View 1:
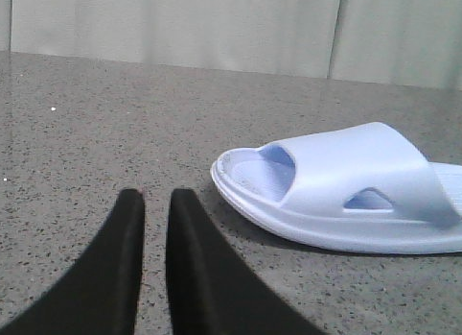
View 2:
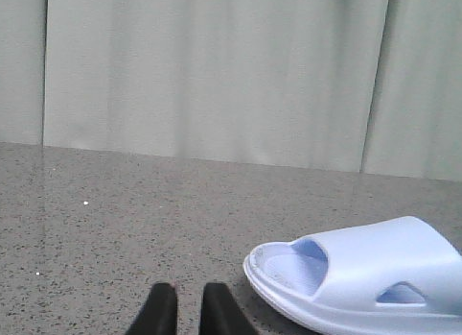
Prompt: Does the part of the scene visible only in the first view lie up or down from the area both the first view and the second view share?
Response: Down.

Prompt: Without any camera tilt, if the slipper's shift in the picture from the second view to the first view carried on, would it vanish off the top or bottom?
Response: Top.

